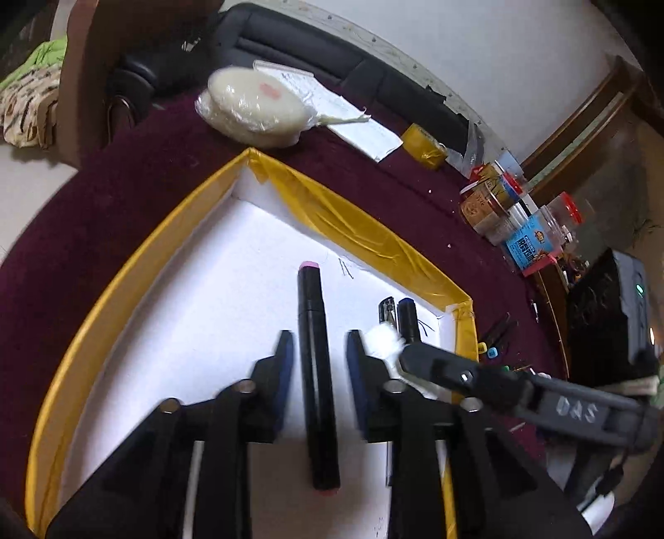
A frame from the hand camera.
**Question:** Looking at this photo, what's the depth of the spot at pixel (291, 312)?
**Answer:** It's 15.5 cm away.

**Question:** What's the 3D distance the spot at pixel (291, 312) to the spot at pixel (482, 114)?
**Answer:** Best guess: 186.0 cm.

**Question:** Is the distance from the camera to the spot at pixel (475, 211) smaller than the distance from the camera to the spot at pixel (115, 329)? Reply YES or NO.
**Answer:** NO.

